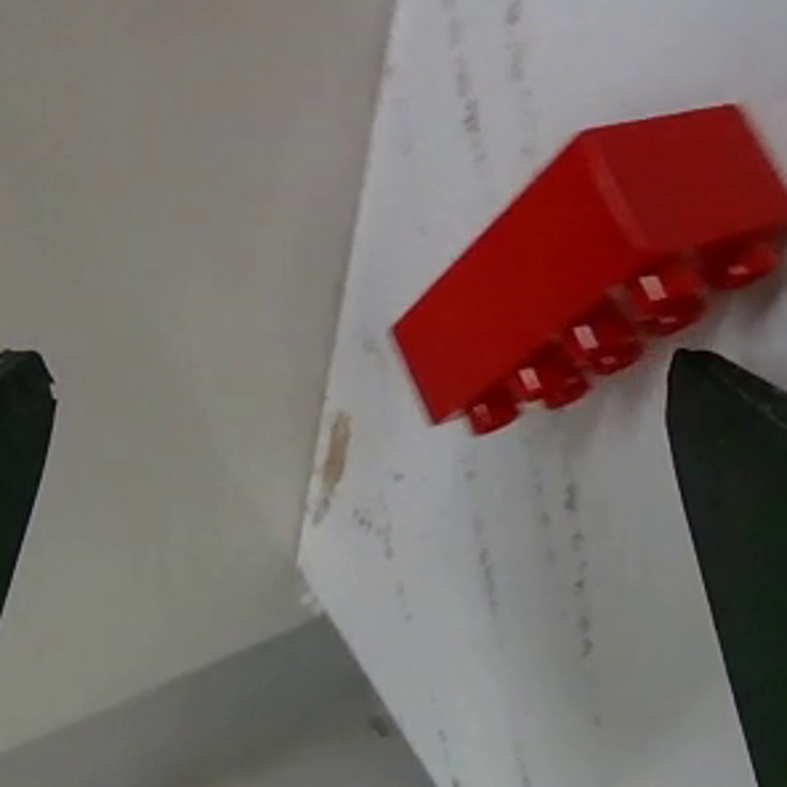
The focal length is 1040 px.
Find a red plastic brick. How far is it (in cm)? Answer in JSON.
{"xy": [663, 208], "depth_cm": 13.4}
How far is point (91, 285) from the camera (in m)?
0.213
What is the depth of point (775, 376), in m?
0.153
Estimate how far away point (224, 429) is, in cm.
26.3
